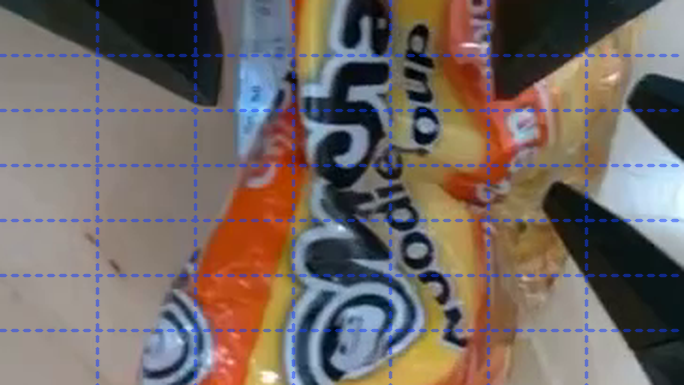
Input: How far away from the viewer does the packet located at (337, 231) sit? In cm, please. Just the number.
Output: 8.5
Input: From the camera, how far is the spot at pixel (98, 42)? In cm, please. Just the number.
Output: 8.3
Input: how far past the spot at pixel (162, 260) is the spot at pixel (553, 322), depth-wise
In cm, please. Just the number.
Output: 5.6
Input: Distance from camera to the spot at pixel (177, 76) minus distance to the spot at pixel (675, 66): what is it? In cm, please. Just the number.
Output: -9.0
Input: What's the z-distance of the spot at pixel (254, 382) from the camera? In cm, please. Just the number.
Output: 8.0
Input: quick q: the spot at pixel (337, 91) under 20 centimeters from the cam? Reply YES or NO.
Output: YES
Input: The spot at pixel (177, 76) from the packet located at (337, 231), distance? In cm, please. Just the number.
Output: 3.4
